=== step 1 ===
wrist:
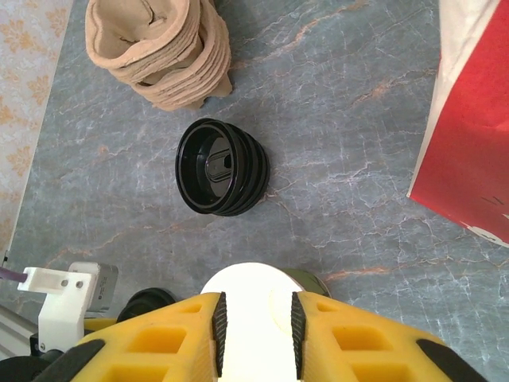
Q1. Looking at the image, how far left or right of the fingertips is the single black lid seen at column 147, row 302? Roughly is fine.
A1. left: 124 mm

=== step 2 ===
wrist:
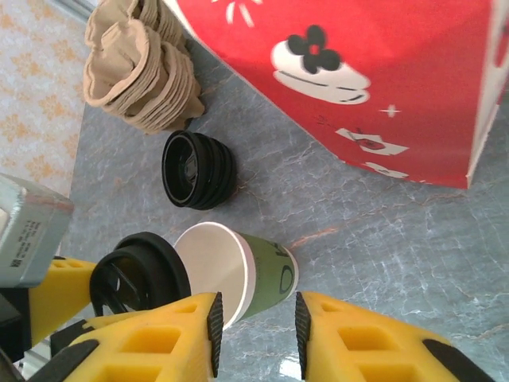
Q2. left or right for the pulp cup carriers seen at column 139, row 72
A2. left

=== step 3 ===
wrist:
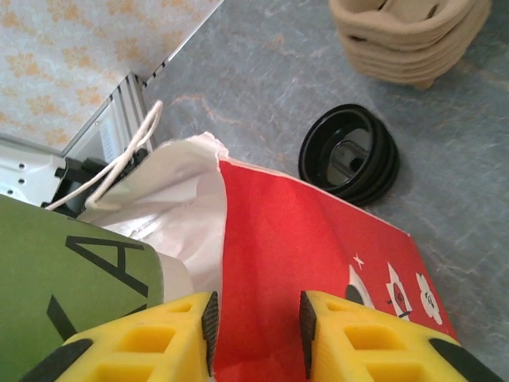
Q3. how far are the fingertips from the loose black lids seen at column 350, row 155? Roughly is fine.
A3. approximately 221 mm

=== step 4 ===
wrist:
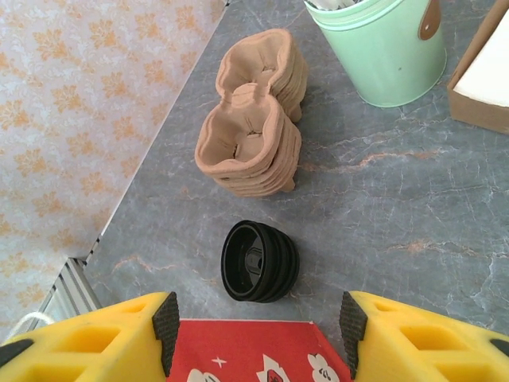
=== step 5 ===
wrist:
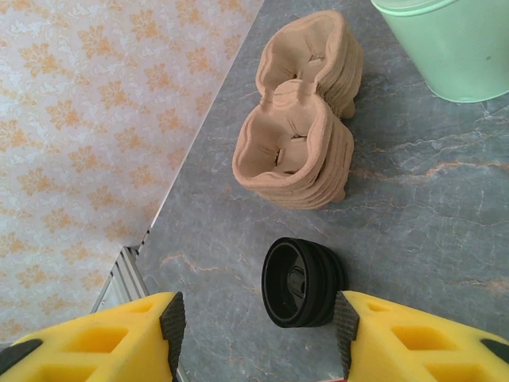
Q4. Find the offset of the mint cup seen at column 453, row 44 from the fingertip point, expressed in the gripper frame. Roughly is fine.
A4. right: 147 mm, then up: 69 mm, then forward: 188 mm

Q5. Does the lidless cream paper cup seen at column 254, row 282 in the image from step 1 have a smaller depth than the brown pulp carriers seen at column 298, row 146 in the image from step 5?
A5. yes

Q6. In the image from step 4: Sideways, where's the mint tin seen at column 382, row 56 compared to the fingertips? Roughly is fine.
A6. right: 121 mm

